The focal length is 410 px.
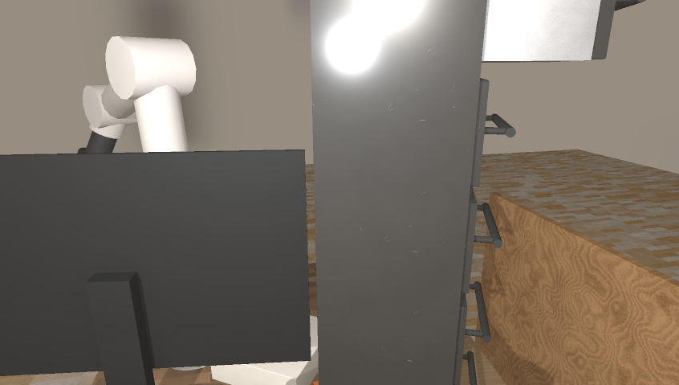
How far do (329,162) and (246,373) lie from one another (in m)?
0.46

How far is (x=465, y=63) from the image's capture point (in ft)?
1.31

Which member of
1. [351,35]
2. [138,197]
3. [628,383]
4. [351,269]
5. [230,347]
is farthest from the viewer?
[628,383]

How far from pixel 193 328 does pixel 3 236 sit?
10.66 inches

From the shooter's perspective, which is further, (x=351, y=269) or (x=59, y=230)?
(x=59, y=230)

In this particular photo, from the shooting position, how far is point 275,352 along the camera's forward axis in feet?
2.02

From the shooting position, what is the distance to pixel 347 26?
0.41 m

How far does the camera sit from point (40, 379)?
162.1 cm

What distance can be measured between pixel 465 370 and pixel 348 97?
59.3 cm

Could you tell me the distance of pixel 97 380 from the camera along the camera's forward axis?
0.75 meters

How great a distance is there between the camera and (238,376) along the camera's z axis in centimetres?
72.8

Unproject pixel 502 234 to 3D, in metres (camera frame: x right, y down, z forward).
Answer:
(0.489, 0.125, 1.235)

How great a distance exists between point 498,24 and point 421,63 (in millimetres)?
85

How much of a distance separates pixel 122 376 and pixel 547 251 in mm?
965

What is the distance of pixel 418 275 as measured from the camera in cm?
47.4

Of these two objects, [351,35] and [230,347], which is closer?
[351,35]

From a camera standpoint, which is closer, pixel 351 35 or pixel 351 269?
pixel 351 35

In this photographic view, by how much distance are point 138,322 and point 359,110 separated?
1.366ft

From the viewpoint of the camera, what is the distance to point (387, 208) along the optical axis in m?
0.46

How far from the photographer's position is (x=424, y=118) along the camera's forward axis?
0.42m

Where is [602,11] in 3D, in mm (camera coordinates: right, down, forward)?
(244, -168, 383)

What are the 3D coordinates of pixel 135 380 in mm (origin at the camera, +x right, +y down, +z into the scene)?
(-288, 265, 582)

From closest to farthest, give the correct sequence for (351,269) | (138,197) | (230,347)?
(351,269) < (138,197) < (230,347)
